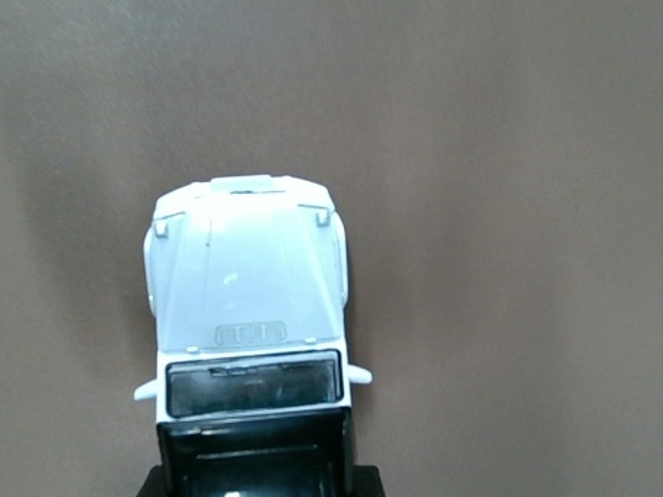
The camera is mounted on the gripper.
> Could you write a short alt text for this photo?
A white toy jeep with a dark interior, seen from above on a plain brown surface.
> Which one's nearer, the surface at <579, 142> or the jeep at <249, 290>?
The jeep at <249, 290> is nearer the lens.
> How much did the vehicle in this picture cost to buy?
The photo doesn't show a price, so I can't tell what it cost.
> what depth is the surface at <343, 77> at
It's roughly 6.4 inches from the lens.
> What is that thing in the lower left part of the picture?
It looks like a white toy jeep seen from above, with its hood pointing toward the top of the picture.
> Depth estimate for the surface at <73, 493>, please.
Close to 6.6 inches.
